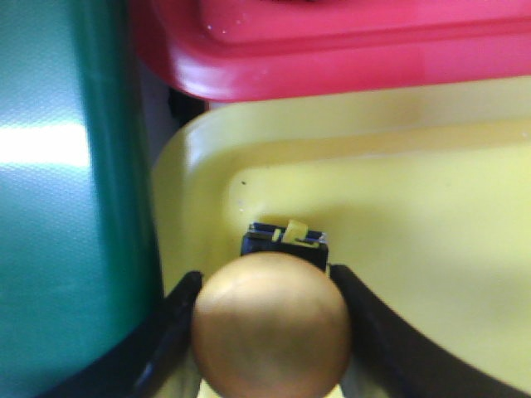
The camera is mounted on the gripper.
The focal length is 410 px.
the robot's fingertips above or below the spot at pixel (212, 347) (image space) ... above
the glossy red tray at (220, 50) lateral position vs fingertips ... left by 17 mm
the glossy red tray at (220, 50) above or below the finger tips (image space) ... above
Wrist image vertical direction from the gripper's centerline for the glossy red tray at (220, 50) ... up
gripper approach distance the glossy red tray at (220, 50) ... 60 mm
